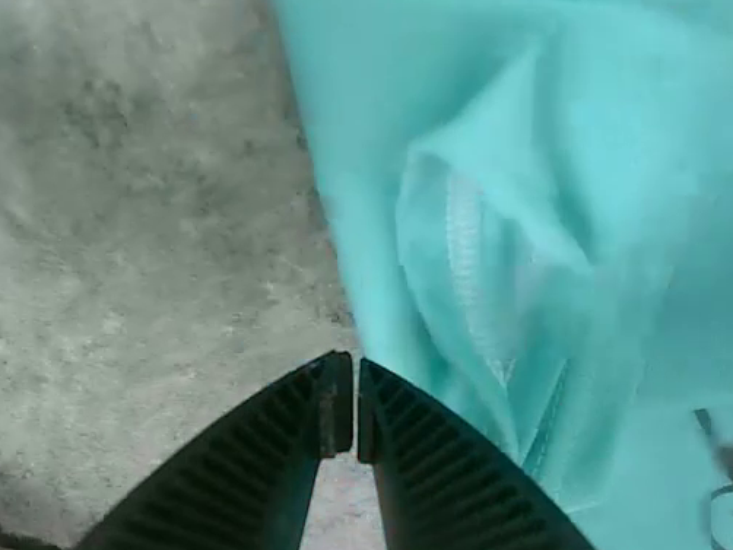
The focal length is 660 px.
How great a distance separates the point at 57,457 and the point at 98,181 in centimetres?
10.8

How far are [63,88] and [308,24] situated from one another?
0.199 ft

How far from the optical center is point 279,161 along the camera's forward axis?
0.153 meters

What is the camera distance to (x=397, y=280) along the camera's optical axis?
0.151 m

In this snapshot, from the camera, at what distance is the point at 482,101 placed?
0.423ft

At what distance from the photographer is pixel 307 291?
17.2cm

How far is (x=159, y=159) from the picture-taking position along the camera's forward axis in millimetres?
157

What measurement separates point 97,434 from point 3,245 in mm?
69

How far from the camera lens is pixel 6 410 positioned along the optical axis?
21.2 centimetres

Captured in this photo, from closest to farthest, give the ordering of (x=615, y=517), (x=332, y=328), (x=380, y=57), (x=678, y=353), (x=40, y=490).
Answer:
1. (x=380, y=57)
2. (x=678, y=353)
3. (x=332, y=328)
4. (x=615, y=517)
5. (x=40, y=490)

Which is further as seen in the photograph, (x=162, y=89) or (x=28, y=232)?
(x=28, y=232)

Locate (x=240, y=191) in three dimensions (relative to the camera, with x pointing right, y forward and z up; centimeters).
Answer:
(-3.0, 15.9, 2.0)

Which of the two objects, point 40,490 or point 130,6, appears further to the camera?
point 40,490

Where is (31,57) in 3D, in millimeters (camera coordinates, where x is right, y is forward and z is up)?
(-73, 147, 47)

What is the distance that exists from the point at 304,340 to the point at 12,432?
10.7 cm

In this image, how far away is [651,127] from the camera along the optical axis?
0.423 feet

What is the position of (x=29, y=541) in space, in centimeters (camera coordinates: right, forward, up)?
(-12.4, 25.1, -9.8)

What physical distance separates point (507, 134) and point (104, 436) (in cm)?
15.9

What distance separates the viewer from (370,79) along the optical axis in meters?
0.130

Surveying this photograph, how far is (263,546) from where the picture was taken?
0.279 ft

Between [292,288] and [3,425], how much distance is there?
11.4 centimetres

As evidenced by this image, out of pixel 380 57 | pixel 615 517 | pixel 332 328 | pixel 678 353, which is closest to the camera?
pixel 380 57
